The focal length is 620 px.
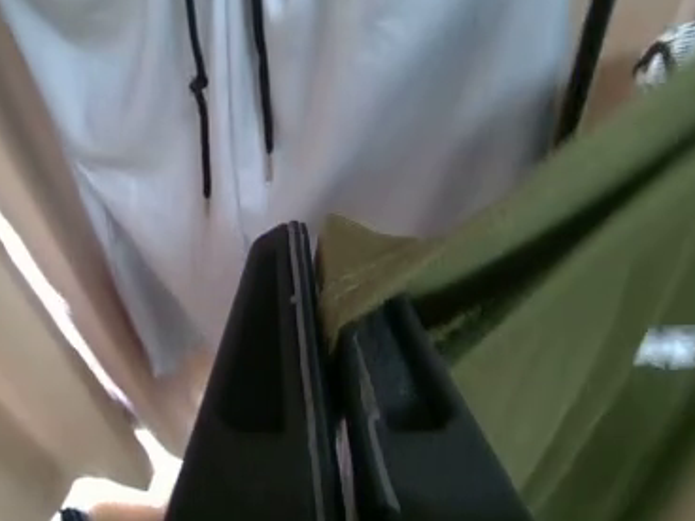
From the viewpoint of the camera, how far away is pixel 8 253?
0.552 meters

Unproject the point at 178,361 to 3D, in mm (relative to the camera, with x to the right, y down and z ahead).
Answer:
(-230, 136, 807)

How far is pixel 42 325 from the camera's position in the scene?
624 mm

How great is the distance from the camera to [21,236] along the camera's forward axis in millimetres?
552

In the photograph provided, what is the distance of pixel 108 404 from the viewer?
78.8 cm

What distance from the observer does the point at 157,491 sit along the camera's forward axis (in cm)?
98.5

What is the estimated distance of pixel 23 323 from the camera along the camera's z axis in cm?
61.1

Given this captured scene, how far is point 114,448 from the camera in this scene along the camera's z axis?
859mm

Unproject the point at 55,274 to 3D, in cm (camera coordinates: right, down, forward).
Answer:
(-30.5, 1.4, 60.8)

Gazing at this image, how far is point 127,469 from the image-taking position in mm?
920

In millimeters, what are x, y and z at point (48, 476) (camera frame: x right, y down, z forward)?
(-437, 316, 841)

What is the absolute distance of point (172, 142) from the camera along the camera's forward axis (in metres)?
0.455
